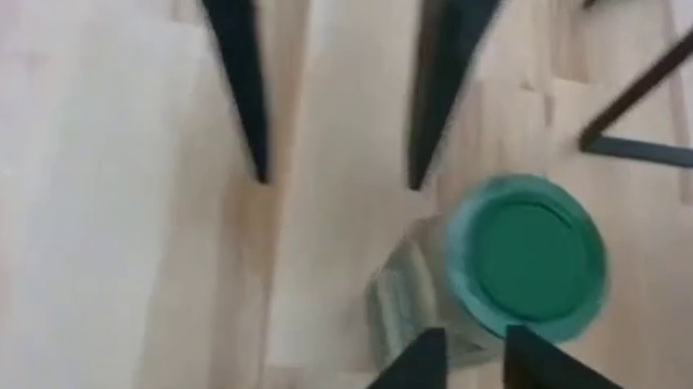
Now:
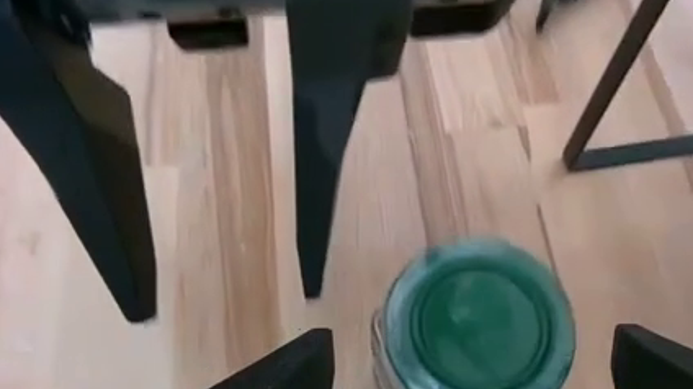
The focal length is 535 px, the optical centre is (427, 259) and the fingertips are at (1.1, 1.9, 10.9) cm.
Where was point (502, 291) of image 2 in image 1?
[559, 232]
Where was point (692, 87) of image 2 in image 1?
out of view
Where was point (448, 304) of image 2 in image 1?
[507, 230]
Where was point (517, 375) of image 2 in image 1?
[554, 309]
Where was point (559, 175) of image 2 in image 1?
[572, 151]
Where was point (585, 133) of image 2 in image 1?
[607, 120]
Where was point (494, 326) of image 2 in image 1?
[546, 260]
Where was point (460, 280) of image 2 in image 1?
[522, 211]
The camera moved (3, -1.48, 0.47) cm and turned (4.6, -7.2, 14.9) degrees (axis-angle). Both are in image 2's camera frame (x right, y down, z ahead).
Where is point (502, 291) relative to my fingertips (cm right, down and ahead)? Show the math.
Match in image 1: (559, 232)
Lens distortion: small
Without the rotation = (559, 232) rotated by (-4.6, 7.2, -14.9) degrees = (625, 231)
Disparity in x = 625 - 502 = 123 px
Pixels from centre = 625 - 427 = 198 px
Depth = (focal length * move right - pixels from centre * move ahead) / disparity = (535 * 3 - 198 * 0.47) / 123 = (1605 - 93.06) / 123 = 1511.94 / 123 = 12.3 cm
Right of the camera = (x - centre x) * depth / focal length = (502 - 427) * 12.3 / 535 = 1.7 cm
Down from the camera = (y - centre y) * depth / focal length = (291 - 259) * 12.3 / 535 = 0.7 cm
Offset = (right, down, depth) - fingertips = (1.7, 0.7, 12.3) - (1.1, 1.9, 10.9) = (0.6, -1.2, 1.4) cm
Between the fingers? no
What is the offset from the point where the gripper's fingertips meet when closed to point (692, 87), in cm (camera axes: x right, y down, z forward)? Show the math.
Match in image 1: out of view, so can't triangulate
Estimated depth ≈ 30.2 cm
Right of the camera ≈ 15.1 cm
Down from the camera ≈ -9.8 cm
Offset = (right, down, depth) - fingertips = (15.1, -9.8, 30.2) - (1.1, 1.9, 10.9) = (14.0, -11.7, 19.3) cm
Between the fingers? no
